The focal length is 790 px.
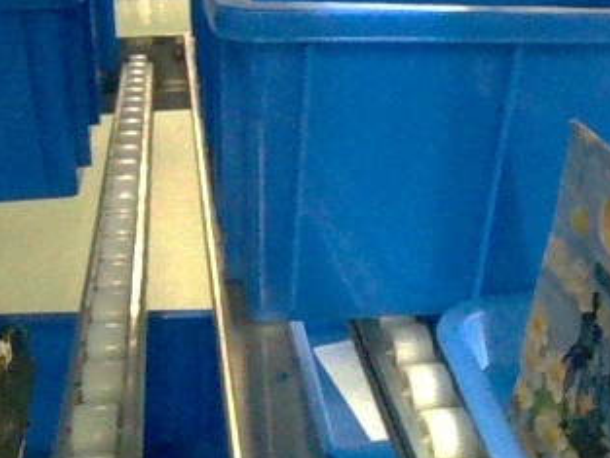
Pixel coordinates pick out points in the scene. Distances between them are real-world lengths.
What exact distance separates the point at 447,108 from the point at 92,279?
0.272 m

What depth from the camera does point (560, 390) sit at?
1.080 feet

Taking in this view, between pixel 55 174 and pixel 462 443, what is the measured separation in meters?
0.383

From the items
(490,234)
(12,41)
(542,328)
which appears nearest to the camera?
(542,328)

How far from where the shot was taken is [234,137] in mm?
385

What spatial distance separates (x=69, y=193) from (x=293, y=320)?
0.932 feet

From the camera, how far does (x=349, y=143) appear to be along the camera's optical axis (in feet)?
1.223

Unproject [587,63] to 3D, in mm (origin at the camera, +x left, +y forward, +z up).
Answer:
(-136, 374, 80)

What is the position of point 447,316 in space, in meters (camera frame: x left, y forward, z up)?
(-0.075, 0.419, -0.046)

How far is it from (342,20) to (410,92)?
5.0 cm

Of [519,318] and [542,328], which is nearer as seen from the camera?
[542,328]

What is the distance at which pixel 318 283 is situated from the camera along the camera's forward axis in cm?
40.9

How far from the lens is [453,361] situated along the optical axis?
0.385 meters

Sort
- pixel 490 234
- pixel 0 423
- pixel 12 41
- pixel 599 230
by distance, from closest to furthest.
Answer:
1. pixel 0 423
2. pixel 599 230
3. pixel 490 234
4. pixel 12 41

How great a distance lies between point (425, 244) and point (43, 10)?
327 mm

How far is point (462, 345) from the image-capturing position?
39.5 cm

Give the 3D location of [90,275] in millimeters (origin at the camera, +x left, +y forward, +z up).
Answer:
(142, 526, -31)

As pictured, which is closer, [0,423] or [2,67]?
[0,423]

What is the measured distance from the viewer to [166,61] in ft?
3.159

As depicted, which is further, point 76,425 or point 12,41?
point 12,41

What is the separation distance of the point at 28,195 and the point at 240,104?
0.312 meters

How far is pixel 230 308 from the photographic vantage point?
429 mm

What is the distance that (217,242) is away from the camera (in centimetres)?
49.2
